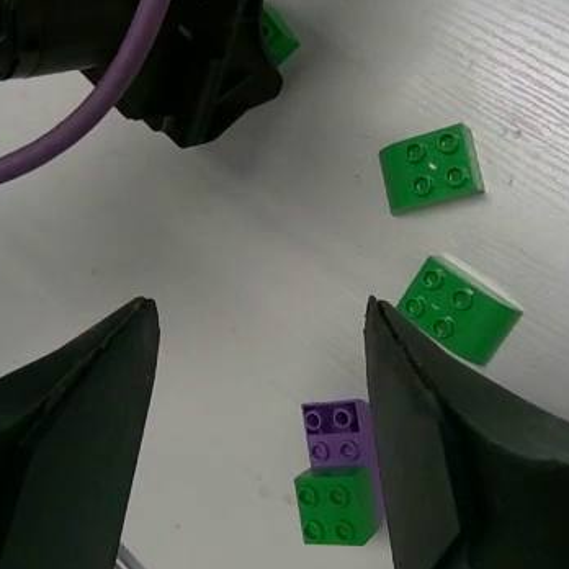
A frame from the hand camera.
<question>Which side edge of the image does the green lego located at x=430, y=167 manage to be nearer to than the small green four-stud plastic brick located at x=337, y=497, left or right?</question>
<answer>Right</answer>
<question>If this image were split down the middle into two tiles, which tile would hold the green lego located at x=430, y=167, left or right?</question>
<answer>Right</answer>
